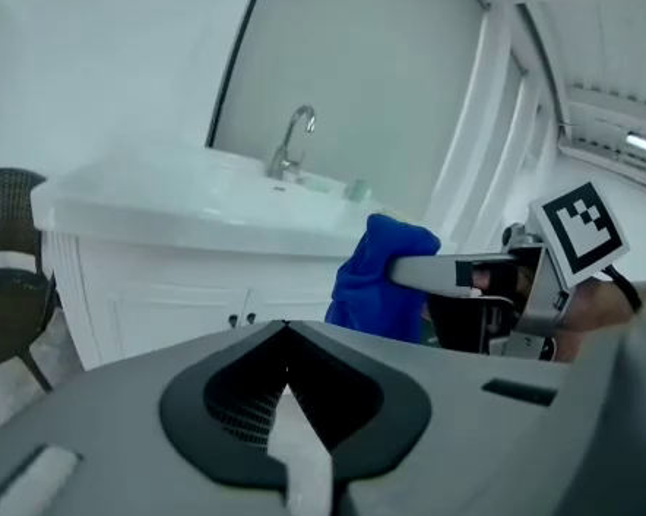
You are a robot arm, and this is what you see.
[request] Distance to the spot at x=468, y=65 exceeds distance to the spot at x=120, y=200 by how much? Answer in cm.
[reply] ~91.3 cm
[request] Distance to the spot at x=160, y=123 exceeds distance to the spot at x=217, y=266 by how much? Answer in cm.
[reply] ~15.4 cm
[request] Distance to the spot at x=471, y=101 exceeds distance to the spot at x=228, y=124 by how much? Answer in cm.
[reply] ~54.3 cm
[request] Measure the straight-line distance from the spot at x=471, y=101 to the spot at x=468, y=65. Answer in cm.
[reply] ~27.7 cm
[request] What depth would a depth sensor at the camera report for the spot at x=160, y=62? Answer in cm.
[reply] ~39.5 cm
